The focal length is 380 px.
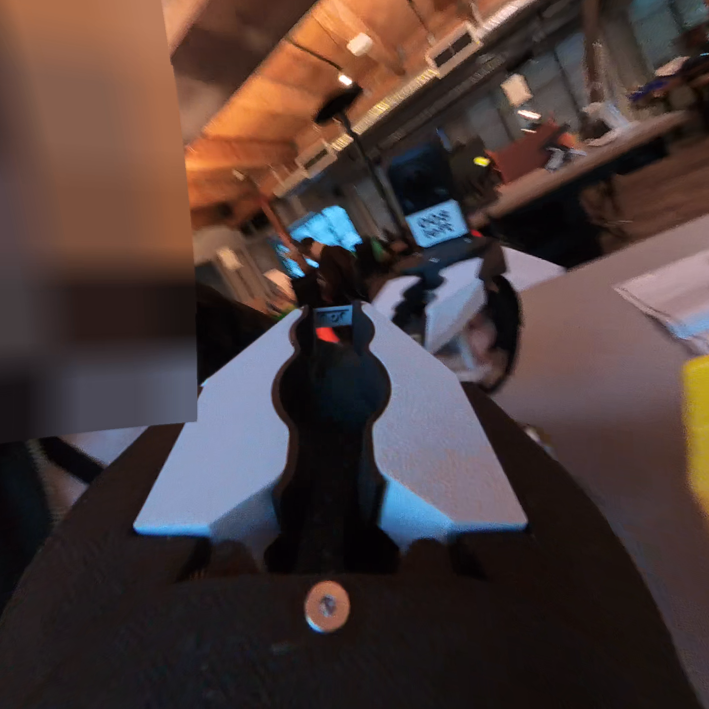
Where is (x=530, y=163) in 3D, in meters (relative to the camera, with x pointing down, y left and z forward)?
(-1.273, -1.157, 2.566)

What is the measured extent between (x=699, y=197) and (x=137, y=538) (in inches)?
161.88

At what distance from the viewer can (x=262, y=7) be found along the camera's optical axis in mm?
2916

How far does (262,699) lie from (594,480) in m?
0.275

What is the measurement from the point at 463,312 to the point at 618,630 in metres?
0.165

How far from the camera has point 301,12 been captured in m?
3.062

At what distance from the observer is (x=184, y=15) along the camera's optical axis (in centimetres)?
264.7

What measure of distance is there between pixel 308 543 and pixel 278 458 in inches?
10.84

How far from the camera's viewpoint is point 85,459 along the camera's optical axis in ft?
0.951

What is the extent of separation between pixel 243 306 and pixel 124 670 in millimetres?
473

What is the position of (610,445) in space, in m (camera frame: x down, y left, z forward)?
(0.062, -0.177, 0.280)

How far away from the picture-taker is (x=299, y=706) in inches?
1.70

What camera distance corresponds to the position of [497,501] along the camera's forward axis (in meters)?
0.070

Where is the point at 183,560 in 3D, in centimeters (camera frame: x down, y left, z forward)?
(3.2, 2.7, 5.9)

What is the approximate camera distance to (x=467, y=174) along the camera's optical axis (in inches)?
153.81

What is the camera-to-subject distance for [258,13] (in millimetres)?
2954

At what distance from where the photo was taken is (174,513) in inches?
2.56

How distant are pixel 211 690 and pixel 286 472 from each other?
0.033m
